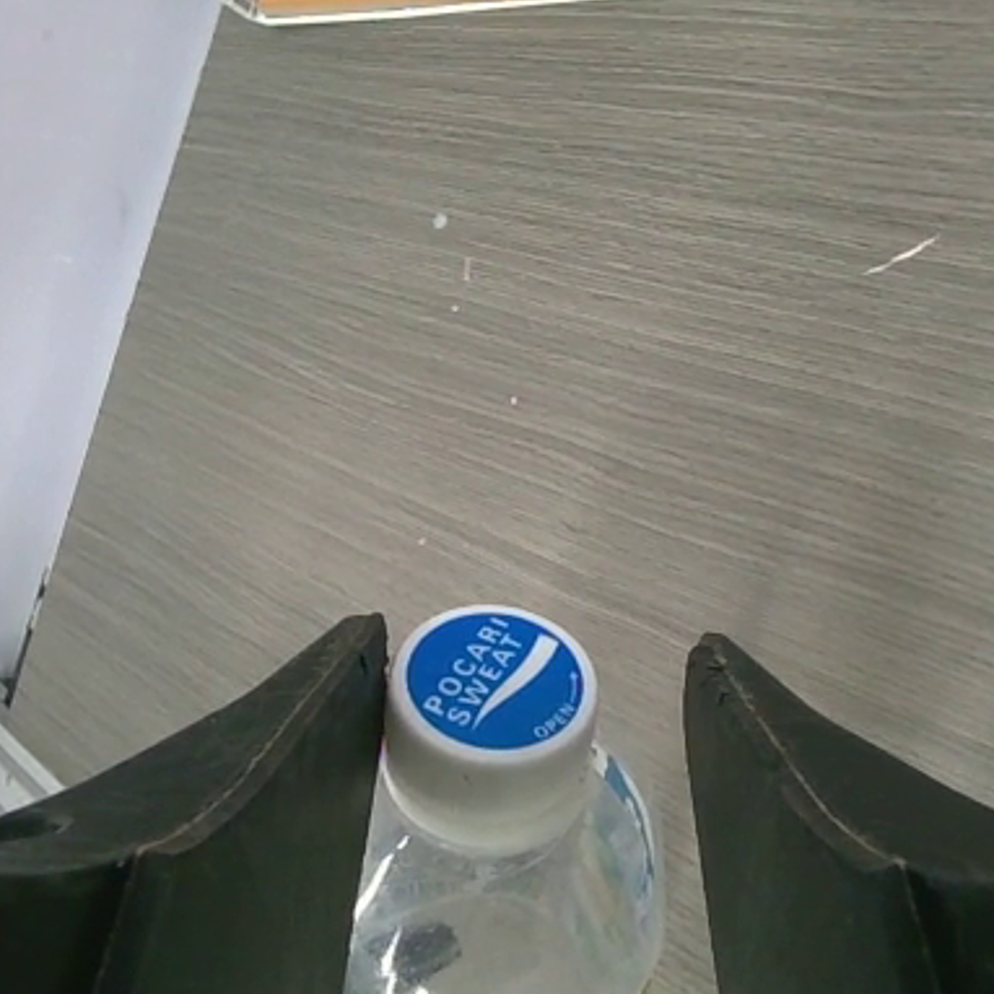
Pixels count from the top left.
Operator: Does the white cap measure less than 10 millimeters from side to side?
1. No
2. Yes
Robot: 1.
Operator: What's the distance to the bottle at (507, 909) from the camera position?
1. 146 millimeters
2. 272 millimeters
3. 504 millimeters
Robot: 1.
